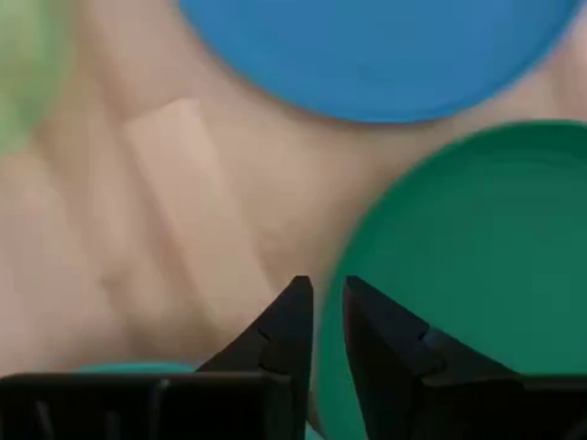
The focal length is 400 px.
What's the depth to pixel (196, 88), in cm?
approx. 22.7 cm
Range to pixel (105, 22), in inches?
approx. 8.6 in
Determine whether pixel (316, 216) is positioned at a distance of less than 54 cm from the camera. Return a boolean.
true
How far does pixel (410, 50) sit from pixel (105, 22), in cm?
approx. 17.4 cm
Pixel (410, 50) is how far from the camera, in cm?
approx. 23.2 cm
